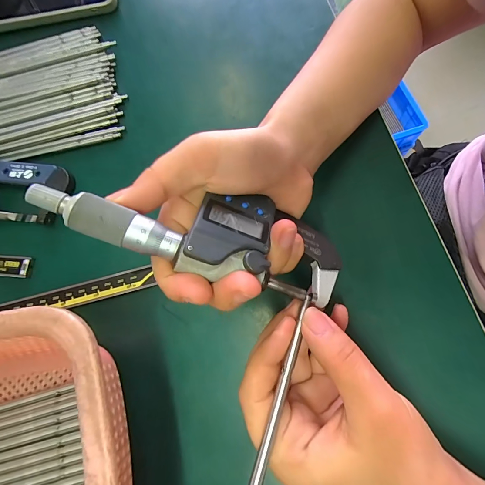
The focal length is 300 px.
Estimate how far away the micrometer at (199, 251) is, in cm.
15.5
